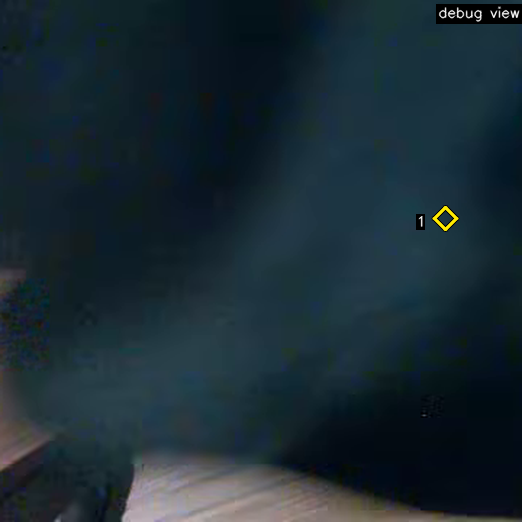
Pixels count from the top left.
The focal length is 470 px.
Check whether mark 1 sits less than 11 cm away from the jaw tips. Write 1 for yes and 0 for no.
1
